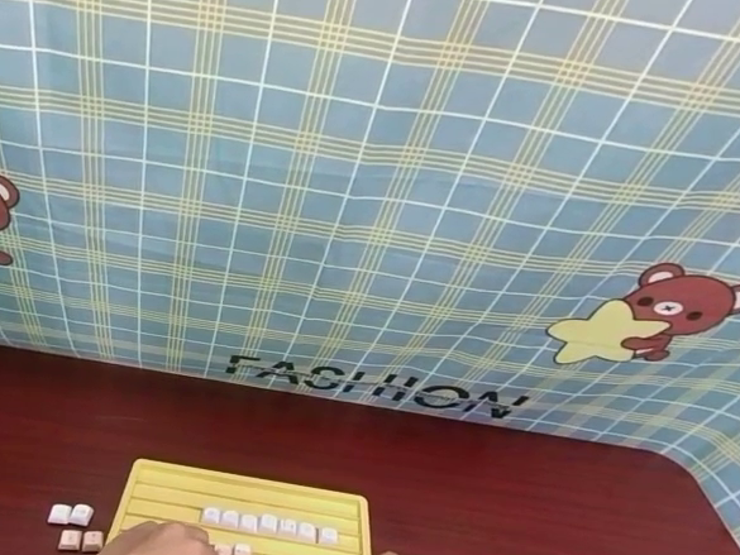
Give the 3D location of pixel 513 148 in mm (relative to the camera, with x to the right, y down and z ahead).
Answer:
(96, -100, 466)

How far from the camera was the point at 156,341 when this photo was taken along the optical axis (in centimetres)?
60.7

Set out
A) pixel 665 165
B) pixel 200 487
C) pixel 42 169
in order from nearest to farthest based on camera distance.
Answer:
pixel 42 169, pixel 665 165, pixel 200 487

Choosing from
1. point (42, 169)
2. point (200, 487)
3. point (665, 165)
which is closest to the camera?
point (42, 169)

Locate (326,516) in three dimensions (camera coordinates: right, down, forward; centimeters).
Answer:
(-4.1, 25.5, 56.6)

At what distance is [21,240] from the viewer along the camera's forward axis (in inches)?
18.76

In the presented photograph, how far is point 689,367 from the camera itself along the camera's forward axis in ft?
2.263

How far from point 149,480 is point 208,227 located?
284 mm

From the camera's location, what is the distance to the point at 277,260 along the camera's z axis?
511 millimetres

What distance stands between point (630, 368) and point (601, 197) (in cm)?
26.0

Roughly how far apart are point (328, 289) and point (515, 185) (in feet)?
0.569

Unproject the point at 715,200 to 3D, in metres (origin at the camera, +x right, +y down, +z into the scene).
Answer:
(0.245, -0.061, 0.520)

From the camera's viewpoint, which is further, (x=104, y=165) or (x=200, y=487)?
(x=200, y=487)

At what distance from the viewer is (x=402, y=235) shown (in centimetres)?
50.8

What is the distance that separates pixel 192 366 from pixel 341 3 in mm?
445

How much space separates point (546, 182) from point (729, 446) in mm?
486

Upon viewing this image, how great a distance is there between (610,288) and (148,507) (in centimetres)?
46.8

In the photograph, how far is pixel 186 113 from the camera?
414mm

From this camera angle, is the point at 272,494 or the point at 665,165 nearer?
the point at 665,165

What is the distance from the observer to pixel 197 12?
374 millimetres

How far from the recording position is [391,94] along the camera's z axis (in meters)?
0.421

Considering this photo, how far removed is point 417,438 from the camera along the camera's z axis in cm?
74.6
